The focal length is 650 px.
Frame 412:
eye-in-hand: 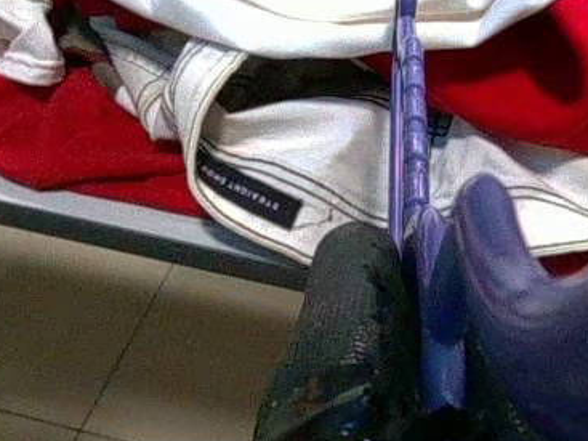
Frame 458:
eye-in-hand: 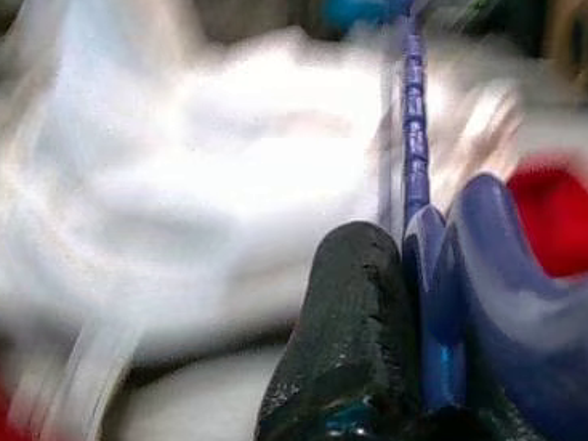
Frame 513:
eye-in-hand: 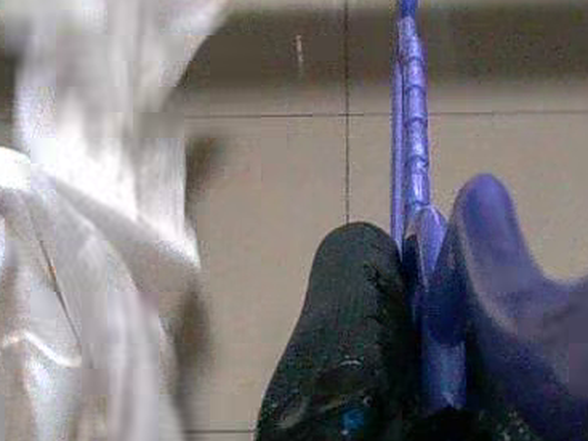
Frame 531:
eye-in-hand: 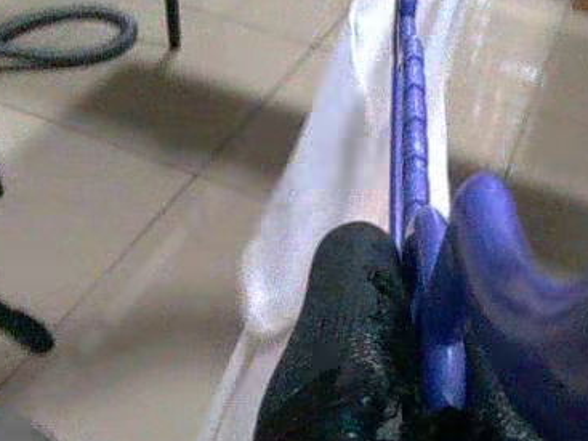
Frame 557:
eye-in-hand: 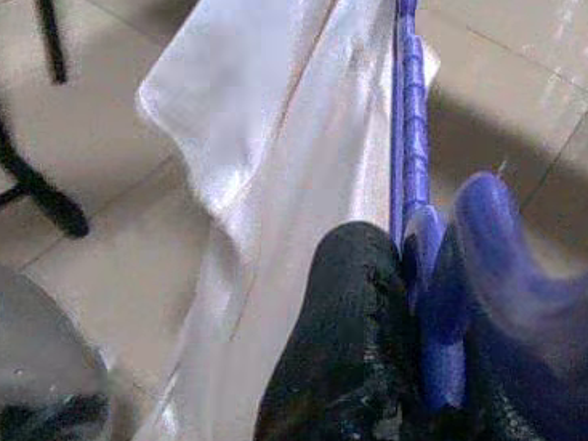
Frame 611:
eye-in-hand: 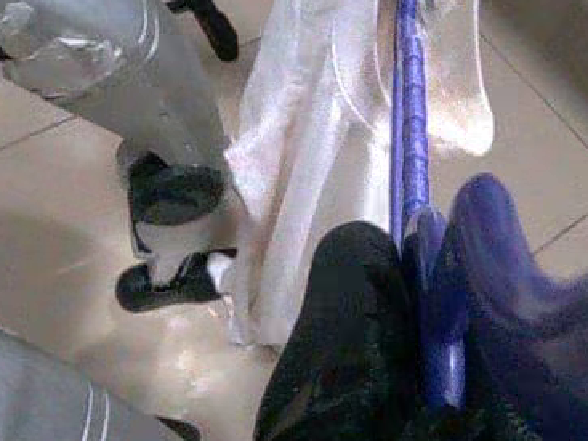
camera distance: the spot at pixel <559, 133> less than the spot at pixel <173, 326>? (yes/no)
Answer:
no
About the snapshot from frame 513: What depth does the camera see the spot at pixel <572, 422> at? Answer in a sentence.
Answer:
The z-distance from the camera to the spot at pixel <572, 422> is 6 cm.
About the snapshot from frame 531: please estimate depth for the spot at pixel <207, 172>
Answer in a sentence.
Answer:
The distance from the camera to the spot at pixel <207, 172> is 123 cm.
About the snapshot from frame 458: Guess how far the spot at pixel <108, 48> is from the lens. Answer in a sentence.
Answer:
The distance between the lens and the spot at pixel <108, 48> is 34 cm.
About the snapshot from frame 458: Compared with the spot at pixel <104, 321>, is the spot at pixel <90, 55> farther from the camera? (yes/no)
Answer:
yes
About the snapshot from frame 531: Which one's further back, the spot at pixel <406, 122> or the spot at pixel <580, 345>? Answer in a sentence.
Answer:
Between the spot at pixel <406, 122> and the spot at pixel <580, 345>, the more distant from the lens is the spot at pixel <406, 122>.
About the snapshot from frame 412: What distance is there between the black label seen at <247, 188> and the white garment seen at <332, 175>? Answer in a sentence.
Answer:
A straight line from the black label seen at <247, 188> to the white garment seen at <332, 175> would be 4 cm long.
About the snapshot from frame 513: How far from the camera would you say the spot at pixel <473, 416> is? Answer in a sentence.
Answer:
The z-distance from the camera to the spot at pixel <473, 416> is 6 cm.
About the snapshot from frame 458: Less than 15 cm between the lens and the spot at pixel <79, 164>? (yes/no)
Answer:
no
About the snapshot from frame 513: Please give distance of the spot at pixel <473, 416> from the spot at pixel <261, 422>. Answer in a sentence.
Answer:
The Euclidean distance from the spot at pixel <473, 416> to the spot at pixel <261, 422> measures 2 cm.
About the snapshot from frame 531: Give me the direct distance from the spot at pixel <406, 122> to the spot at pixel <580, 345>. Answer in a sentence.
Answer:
A straight line from the spot at pixel <406, 122> to the spot at pixel <580, 345> would be 8 cm long.
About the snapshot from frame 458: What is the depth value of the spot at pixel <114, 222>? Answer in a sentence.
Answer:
The spot at pixel <114, 222> has a depth from the camera of 30 cm.
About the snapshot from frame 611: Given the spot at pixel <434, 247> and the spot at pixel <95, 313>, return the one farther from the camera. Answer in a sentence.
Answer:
From the camera's viewpoint, the farther of the spot at pixel <434, 247> and the spot at pixel <95, 313> is the spot at pixel <95, 313>.
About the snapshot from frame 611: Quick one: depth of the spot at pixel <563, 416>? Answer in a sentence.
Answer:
The z-distance from the camera to the spot at pixel <563, 416> is 6 cm.
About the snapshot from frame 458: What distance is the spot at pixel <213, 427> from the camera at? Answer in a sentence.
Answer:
The image puts the spot at pixel <213, 427> at a depth of 28 cm.
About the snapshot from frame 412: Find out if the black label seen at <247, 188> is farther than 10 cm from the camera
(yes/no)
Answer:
yes
